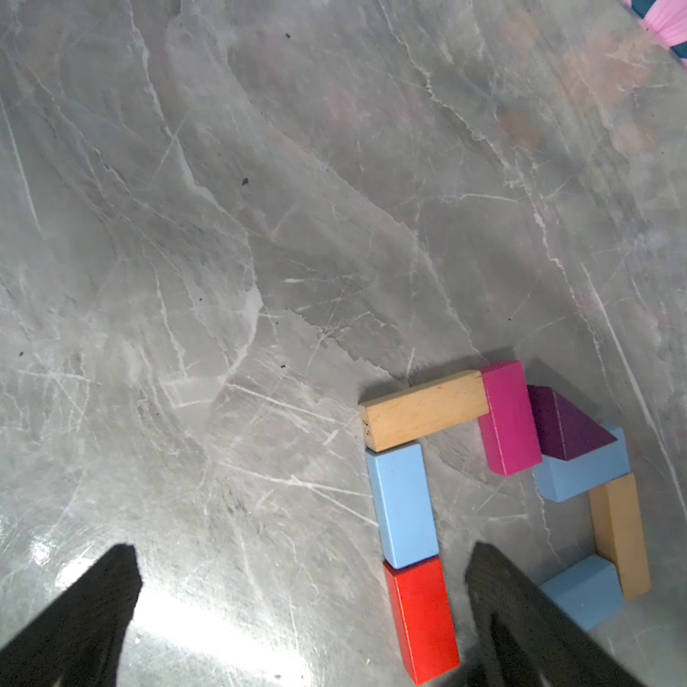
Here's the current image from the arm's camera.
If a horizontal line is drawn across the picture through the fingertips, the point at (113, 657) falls below it.
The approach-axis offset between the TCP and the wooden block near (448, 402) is 5 inches.
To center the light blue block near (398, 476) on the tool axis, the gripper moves 2 inches right and 3 inches down.
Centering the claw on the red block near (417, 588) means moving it 2 inches right and 5 inches down.
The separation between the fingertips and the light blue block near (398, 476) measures 5 inches.
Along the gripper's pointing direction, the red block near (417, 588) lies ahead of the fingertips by 3 inches.
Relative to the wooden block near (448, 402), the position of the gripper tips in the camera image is lower.
